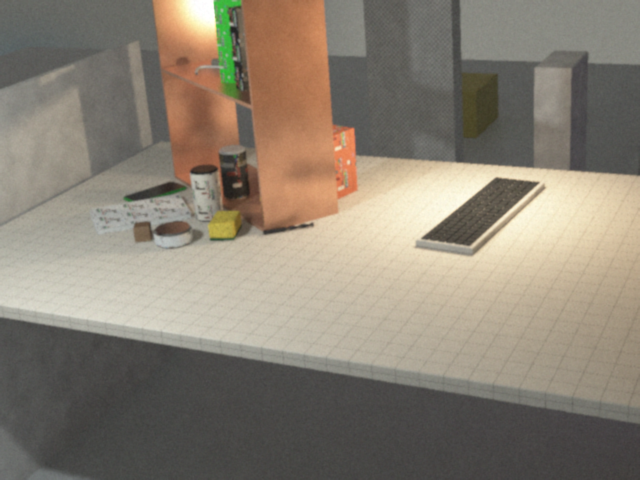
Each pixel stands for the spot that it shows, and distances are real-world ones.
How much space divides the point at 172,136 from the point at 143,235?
0.453 m

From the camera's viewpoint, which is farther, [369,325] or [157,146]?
[157,146]

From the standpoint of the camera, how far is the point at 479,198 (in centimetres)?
243.4

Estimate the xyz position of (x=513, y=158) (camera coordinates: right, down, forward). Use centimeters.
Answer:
(90.5, -38.1, 495.5)

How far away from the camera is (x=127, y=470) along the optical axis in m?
2.786

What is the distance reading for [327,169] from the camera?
2408 millimetres

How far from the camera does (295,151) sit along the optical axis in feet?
7.713

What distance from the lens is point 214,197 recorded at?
2.448 metres

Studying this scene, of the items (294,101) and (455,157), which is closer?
(294,101)

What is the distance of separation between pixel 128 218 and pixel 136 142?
0.636m

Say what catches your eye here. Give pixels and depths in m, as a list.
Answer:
- can [173, 235]: 2.315 m

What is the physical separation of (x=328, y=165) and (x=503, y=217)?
0.410m

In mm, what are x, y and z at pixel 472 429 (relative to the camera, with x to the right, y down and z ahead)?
(410, 509, 2849)

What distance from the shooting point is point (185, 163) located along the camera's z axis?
2.786 metres

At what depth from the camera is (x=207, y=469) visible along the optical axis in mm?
2764

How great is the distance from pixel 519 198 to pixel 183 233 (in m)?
0.764

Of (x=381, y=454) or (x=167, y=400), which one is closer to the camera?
(x=381, y=454)

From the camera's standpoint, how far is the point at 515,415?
289.8 centimetres
